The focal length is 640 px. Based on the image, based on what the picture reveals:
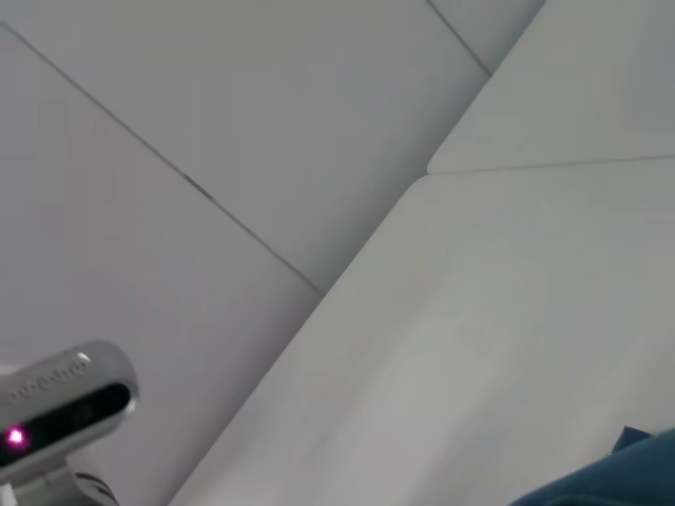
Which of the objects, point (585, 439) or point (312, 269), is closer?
point (585, 439)

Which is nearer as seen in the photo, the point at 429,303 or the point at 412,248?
the point at 429,303

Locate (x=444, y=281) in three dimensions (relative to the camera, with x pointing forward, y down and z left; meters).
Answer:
(0.628, 0.025, -0.099)

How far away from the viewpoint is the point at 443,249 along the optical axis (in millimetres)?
672

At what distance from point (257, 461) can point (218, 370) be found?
0.645ft

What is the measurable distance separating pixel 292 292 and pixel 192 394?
7.30 inches

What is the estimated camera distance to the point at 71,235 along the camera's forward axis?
2.446 feet

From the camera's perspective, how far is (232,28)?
2.556 ft

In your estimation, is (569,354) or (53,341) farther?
(53,341)

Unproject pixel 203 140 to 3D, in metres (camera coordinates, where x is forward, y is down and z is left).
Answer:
(0.792, -0.143, 0.173)

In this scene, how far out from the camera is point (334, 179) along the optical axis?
0.862m

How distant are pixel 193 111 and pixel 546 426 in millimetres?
559

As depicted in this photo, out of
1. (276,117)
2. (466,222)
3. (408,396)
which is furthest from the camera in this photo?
(276,117)

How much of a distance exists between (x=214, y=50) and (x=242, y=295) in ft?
1.015

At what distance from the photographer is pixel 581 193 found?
0.556m

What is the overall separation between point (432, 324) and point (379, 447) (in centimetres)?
12.6

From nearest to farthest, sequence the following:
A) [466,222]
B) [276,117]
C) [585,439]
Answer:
[585,439]
[466,222]
[276,117]

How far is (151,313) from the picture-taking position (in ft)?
2.617

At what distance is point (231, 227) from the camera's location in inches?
32.45

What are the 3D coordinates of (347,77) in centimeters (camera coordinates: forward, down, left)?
(84.4, -23.6, -0.5)

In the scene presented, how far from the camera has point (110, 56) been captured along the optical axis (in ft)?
2.411

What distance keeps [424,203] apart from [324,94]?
0.200m

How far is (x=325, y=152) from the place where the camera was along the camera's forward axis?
851 millimetres
